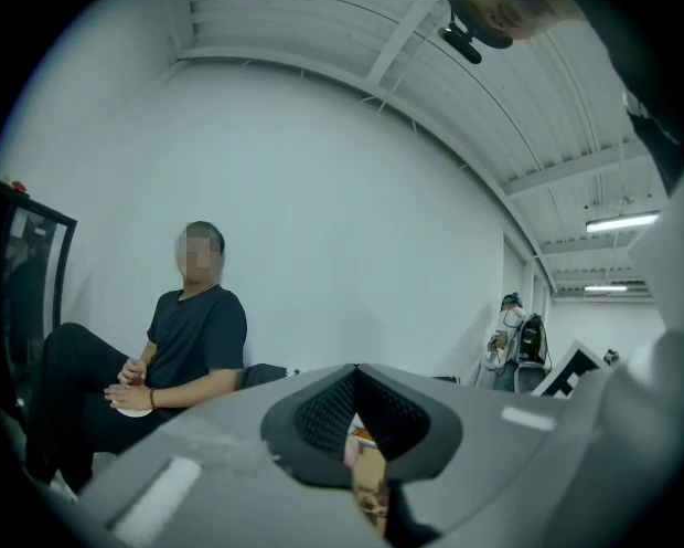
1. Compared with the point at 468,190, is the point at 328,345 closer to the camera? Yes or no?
Yes.
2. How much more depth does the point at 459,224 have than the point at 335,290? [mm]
About 384 mm.
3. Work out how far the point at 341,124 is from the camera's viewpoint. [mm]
About 981 mm.
